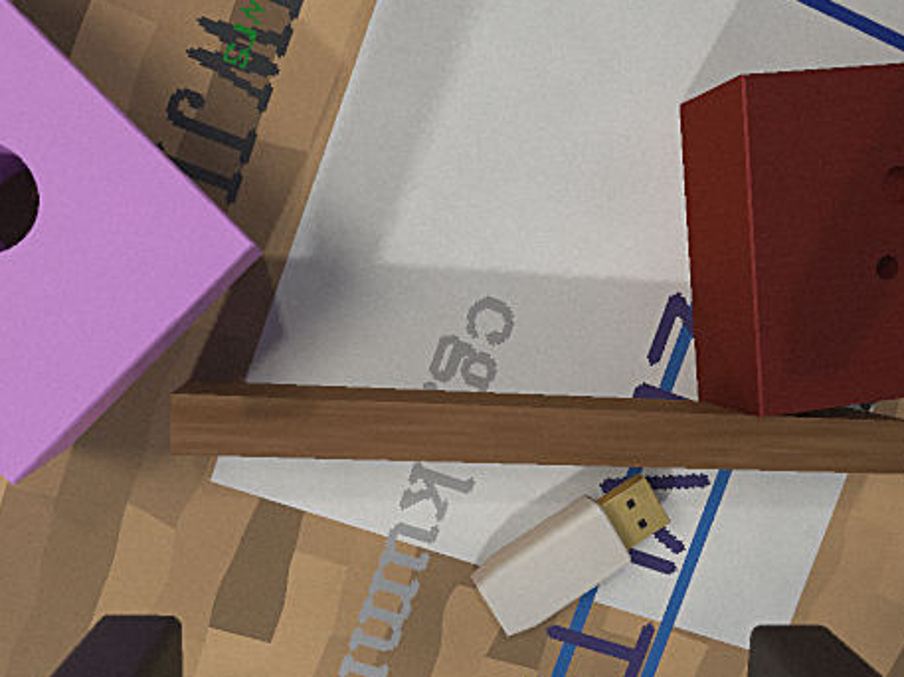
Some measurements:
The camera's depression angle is 80°.
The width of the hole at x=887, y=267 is 0.2 inches.
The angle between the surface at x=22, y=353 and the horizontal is 0°.
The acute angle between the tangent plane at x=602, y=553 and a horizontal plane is 0°.
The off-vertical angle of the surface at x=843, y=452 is 90°.
